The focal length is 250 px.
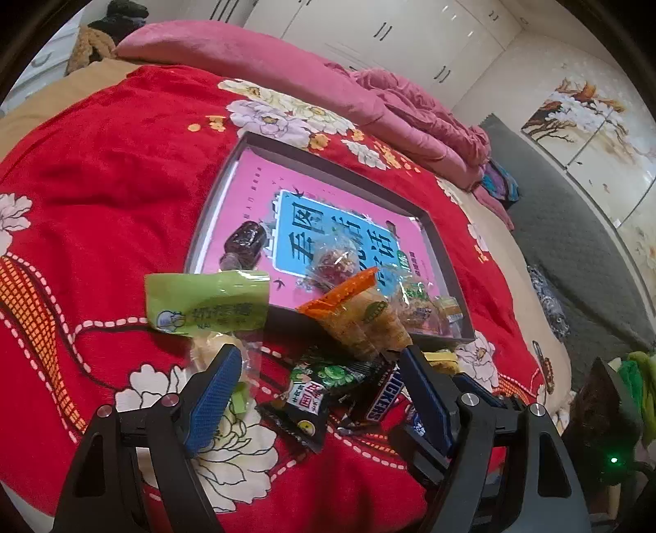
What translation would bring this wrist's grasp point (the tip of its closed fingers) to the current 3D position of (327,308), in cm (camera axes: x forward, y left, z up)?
(1.4, -0.3, 1.9)

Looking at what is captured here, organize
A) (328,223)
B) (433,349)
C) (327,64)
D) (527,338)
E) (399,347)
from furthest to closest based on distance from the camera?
(327,64) → (527,338) → (328,223) → (433,349) → (399,347)

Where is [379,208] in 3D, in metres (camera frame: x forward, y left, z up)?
(0.355, -0.083, 0.107)

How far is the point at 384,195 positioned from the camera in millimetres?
352

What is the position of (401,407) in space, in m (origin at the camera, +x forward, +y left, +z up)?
(0.195, -0.068, -0.110)

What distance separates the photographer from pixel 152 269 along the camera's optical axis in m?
0.149

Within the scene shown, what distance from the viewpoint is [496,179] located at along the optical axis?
1.210 meters

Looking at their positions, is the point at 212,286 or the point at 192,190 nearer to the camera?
the point at 212,286

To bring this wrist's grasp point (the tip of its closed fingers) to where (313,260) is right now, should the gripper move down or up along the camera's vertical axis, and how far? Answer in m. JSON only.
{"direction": "up", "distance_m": 0.053}

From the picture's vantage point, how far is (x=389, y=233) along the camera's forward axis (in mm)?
333

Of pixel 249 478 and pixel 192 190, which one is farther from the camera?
pixel 192 190

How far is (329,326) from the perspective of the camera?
0.484 feet

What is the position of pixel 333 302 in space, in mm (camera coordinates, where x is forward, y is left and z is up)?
(145, -6, -12)

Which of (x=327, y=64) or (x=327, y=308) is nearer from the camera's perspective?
(x=327, y=308)

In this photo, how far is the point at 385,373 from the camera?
0.153 meters

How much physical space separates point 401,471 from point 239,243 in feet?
0.712

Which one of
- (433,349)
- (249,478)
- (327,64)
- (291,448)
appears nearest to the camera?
(249,478)

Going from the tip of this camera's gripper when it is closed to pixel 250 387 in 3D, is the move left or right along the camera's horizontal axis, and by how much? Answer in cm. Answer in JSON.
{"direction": "left", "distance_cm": 4.7}

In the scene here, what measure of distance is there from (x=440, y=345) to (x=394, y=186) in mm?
296

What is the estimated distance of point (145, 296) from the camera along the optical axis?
124mm

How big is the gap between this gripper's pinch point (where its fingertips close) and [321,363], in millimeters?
35

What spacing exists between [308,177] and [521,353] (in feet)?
1.545

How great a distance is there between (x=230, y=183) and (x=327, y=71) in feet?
1.932

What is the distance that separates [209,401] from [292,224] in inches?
7.81

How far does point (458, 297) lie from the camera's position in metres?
0.295

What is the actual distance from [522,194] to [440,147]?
1053 millimetres

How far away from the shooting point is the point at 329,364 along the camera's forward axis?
0.517ft
